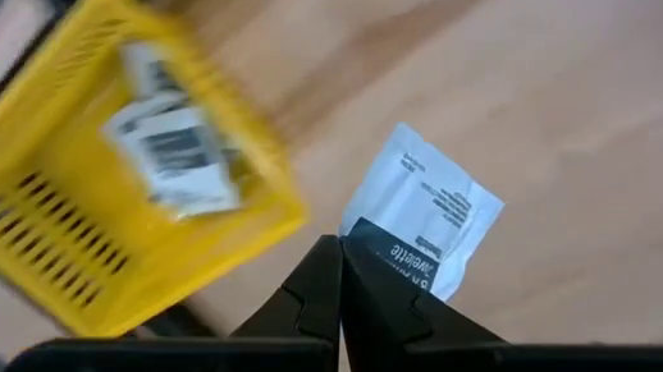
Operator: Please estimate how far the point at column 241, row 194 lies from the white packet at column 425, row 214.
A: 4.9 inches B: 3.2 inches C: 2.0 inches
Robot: A
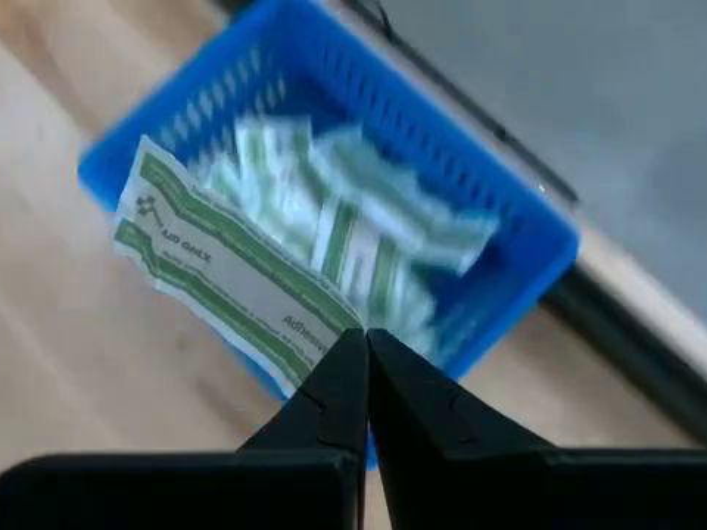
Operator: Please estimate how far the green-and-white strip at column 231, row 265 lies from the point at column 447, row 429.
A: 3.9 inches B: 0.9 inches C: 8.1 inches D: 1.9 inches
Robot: A
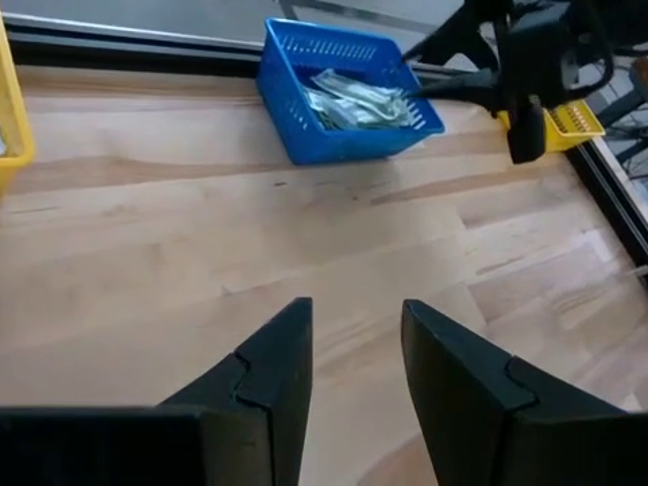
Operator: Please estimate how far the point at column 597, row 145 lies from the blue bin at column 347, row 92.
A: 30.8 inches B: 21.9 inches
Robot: B
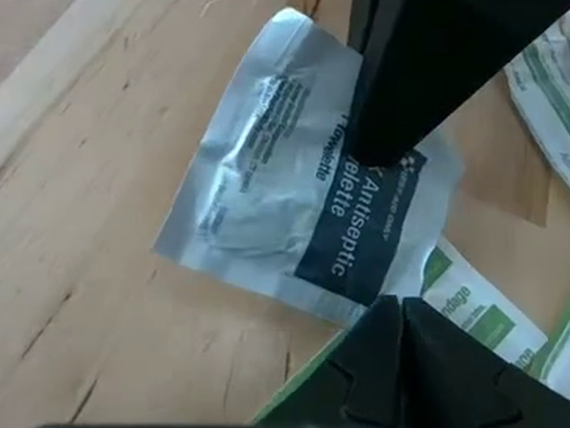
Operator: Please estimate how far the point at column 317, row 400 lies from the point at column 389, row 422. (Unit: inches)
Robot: 0.4 inches
